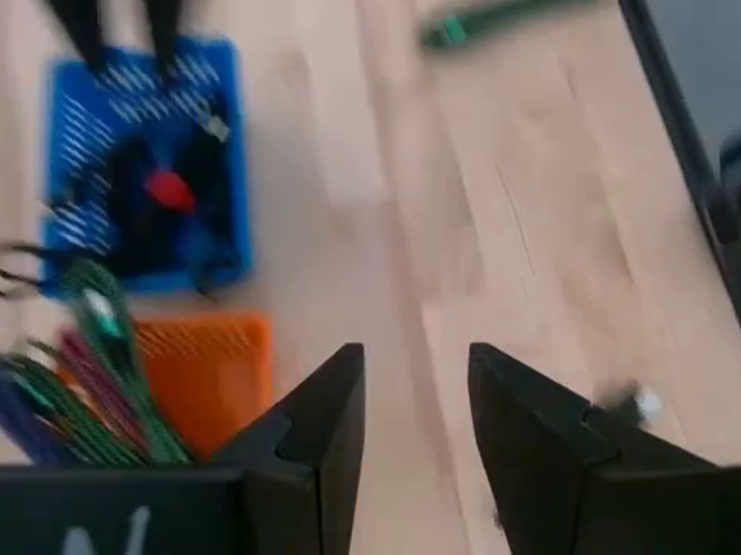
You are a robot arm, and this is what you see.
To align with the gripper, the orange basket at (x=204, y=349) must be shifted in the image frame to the right.
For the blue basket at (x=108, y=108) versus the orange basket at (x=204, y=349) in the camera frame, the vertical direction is up.
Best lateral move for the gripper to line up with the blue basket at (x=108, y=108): left.
